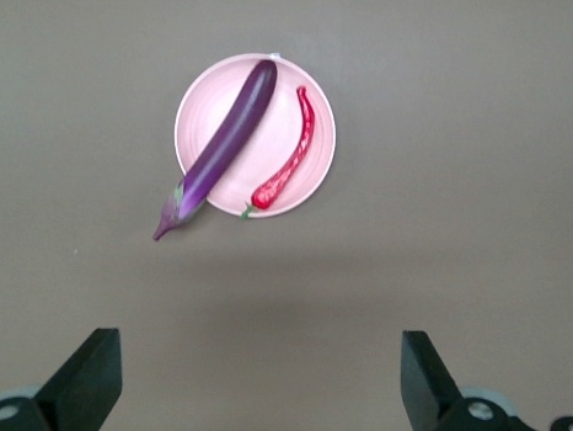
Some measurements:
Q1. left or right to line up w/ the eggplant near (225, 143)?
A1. That's left.

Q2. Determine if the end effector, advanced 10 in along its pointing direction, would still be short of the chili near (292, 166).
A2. yes

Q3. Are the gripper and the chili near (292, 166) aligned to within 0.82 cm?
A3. no

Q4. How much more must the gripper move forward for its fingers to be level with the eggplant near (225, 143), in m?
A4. It's 0.405 m.

